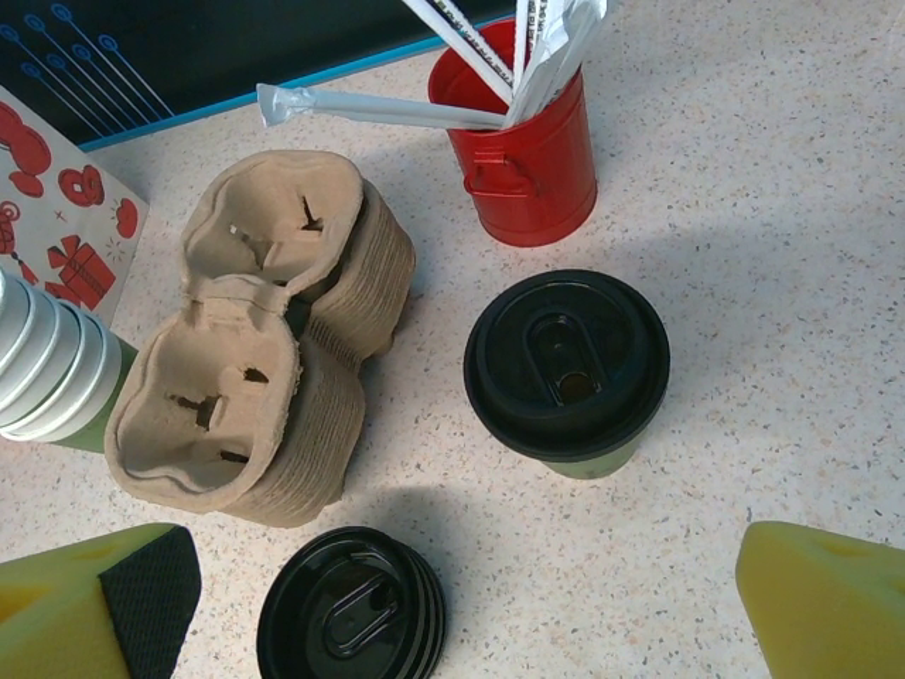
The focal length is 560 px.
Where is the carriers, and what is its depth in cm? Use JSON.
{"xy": [269, 340], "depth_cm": 29.1}
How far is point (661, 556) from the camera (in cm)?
29.4
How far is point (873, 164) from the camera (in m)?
0.35
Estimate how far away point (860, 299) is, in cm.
31.9
